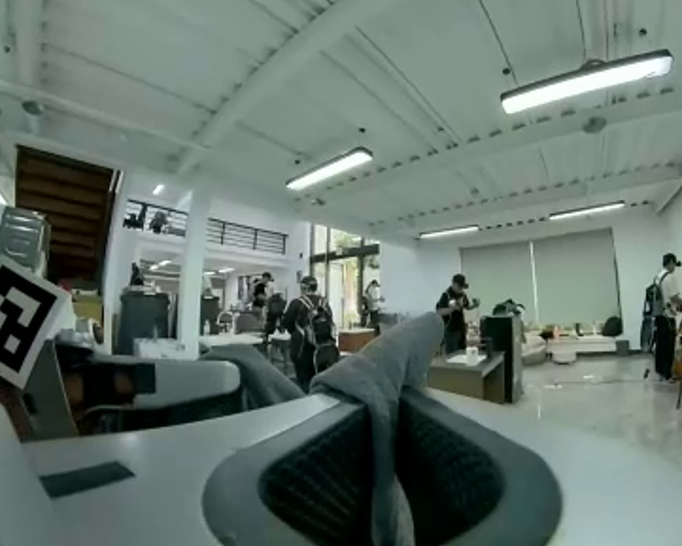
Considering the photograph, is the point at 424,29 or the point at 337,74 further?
the point at 337,74

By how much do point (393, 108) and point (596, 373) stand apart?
472.3 centimetres

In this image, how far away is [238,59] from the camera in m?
1.778

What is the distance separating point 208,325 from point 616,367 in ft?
20.352

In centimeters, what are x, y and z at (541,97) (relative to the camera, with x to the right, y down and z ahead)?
(130.5, -117.1, 140.7)

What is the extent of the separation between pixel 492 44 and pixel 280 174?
9.923ft

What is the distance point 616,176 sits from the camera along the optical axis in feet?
9.066

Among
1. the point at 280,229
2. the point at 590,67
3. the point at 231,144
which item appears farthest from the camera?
the point at 280,229

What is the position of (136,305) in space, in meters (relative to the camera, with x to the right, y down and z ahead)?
(-2.540, 0.428, 3.300)

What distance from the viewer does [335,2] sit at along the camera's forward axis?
1.280 metres

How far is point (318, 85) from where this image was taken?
2058 mm

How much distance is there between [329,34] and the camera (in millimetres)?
1351

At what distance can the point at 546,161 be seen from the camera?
280.1cm

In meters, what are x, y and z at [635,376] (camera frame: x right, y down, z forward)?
(4.051, 1.614, 2.690)

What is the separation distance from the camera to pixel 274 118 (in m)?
2.547

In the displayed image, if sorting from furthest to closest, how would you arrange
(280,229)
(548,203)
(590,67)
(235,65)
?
(280,229) → (548,203) → (235,65) → (590,67)

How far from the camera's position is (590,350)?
4204 mm

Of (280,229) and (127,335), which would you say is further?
(280,229)

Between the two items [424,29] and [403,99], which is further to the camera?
[403,99]

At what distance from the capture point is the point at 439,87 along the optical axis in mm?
1920

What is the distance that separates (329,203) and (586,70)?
3.723 metres

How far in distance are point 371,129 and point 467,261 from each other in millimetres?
3985

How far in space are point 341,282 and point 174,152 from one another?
3.469 metres
